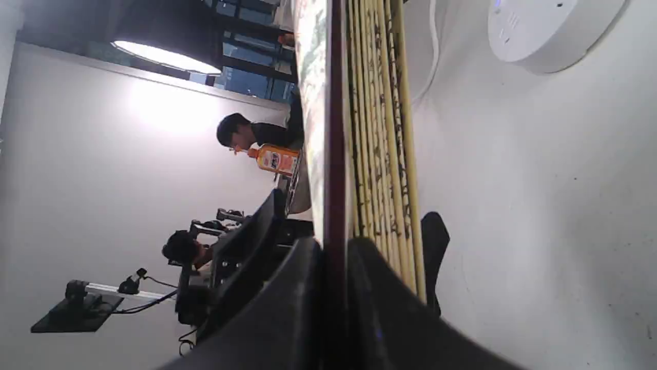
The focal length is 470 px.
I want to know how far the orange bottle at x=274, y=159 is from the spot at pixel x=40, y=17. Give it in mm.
2926 mm

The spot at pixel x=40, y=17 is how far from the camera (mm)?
3645 mm

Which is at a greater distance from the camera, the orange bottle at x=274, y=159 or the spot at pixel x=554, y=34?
The orange bottle at x=274, y=159

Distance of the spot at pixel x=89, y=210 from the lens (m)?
3.257 m

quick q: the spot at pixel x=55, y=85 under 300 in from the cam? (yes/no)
Yes

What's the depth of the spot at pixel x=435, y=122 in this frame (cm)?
56.9 cm

